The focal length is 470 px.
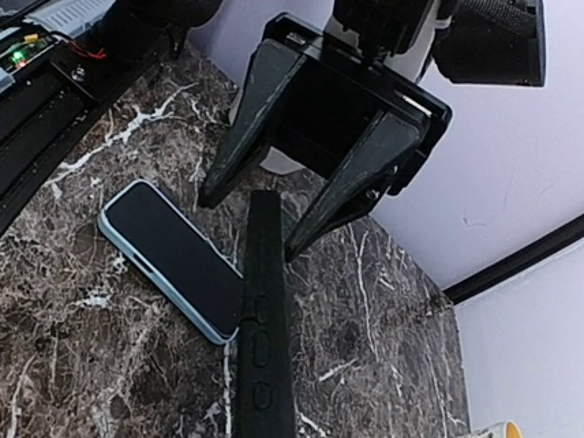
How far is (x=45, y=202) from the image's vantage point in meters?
0.316

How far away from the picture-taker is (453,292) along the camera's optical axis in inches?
36.63

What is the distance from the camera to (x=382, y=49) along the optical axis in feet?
0.637

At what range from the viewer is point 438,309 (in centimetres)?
81.7

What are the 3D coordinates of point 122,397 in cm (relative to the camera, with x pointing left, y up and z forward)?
(11.4, -12.0, 28.5)

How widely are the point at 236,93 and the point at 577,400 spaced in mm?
700

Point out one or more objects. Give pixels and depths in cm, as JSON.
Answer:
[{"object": "blue-edged phone", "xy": [172, 259], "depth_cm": 37.2}, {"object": "phone case", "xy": [261, 352], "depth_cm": 9.8}]

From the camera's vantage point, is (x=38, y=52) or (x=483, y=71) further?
(x=38, y=52)

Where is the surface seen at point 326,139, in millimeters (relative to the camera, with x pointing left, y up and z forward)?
(-18, 40, 233)

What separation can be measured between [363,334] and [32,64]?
478 mm

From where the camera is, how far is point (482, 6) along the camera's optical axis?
22.5 centimetres

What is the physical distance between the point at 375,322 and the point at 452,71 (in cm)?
41.9

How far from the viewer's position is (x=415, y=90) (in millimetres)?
209

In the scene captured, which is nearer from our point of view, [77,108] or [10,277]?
[10,277]

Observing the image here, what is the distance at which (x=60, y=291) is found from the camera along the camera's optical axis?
0.291 m

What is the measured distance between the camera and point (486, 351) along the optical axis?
0.799 m

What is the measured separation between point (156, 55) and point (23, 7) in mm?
179

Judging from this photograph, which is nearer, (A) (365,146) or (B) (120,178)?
(A) (365,146)
